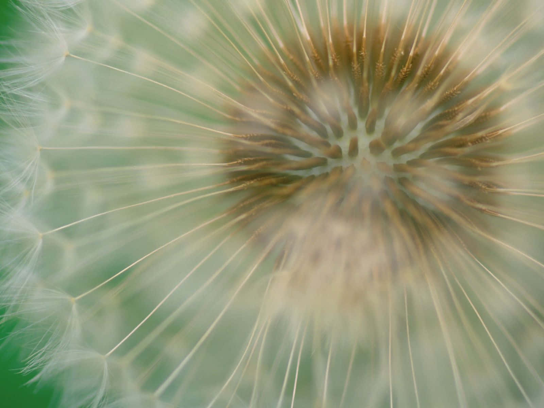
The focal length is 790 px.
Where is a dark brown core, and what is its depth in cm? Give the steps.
Position in the image: (363, 152)
Endpoints: (234, 193), (497, 108)
Apparent size = sqrt((497 - 234)**2 + (193 - 108)**2) = 276 px
Physical size ~ 1.4 cm
Depth = focal length * physical size / apparent size = 790 * 1.4 / 276 = 4.0 cm
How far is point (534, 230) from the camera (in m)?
0.039
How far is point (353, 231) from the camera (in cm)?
3.9
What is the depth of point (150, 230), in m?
0.042
